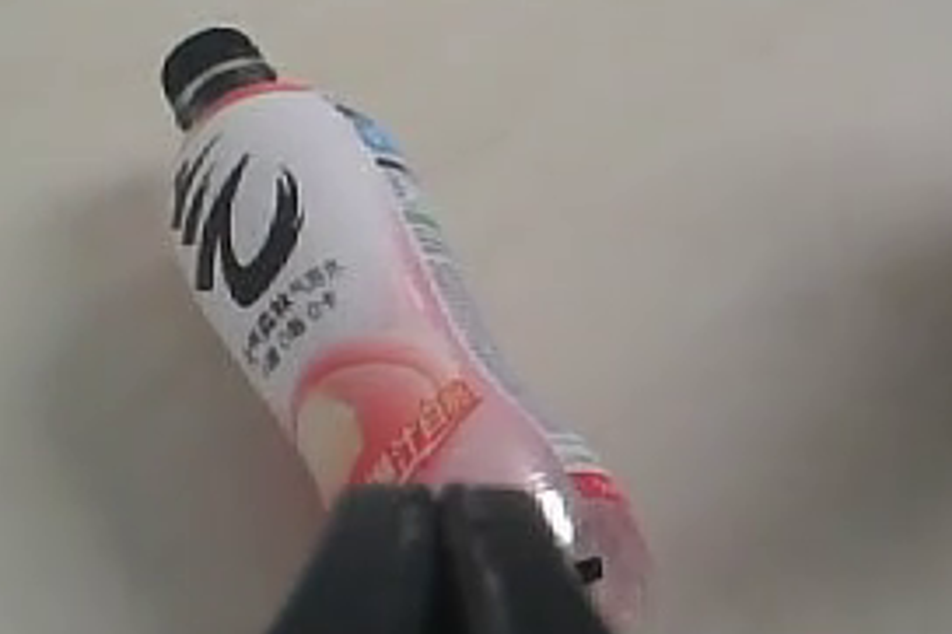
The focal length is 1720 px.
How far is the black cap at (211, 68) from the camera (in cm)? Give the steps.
Real size ≈ 2.9 cm
Edges: (167, 92), (253, 46)
Size in pixels = √((253 - 167)² + (92 - 46)²) = 98 px
Depth = focal length × real size / size in pixels = 1720 × 2.9 / 98 = 50.9 cm
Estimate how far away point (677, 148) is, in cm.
52.9
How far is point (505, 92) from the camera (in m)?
0.55
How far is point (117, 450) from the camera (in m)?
0.46
